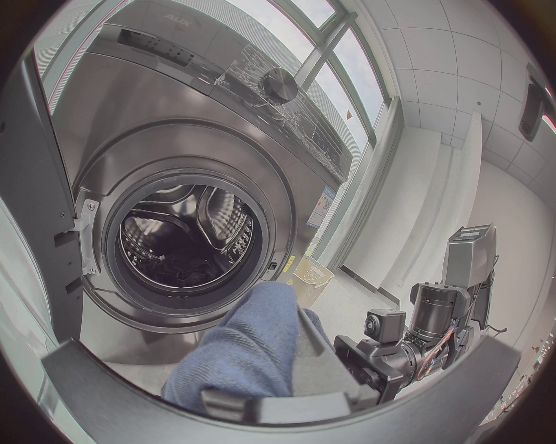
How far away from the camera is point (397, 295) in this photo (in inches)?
73.45

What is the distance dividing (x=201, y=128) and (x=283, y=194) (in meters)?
0.187

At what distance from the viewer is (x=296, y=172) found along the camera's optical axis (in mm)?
289

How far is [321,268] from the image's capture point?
957 mm

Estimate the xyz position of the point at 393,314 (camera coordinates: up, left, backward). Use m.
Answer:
(-0.088, -0.110, -0.105)

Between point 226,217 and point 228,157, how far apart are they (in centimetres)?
38.8

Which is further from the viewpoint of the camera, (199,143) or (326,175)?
(326,175)

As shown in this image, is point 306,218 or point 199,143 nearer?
point 199,143

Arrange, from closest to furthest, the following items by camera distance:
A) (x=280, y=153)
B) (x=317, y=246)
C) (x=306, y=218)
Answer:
(x=280, y=153) < (x=306, y=218) < (x=317, y=246)

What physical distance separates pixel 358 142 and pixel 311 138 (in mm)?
1967

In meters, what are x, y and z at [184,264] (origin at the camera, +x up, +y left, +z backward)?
(-0.120, 0.257, -0.369)

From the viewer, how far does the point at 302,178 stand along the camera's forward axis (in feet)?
0.992

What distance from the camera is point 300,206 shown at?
33.6cm

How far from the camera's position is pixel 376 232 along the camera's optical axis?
2.061 m

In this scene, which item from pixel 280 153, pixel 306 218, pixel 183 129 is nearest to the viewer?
pixel 183 129

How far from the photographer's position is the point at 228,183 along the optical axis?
0.736ft

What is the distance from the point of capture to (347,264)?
7.423 feet

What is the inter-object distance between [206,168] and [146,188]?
0.089 metres

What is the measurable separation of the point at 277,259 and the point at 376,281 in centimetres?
230.2

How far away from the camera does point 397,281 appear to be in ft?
6.282

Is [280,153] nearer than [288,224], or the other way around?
[280,153]

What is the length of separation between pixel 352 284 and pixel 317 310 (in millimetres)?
1181

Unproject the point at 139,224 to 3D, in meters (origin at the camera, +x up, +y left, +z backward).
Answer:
(-0.010, 0.454, -0.385)
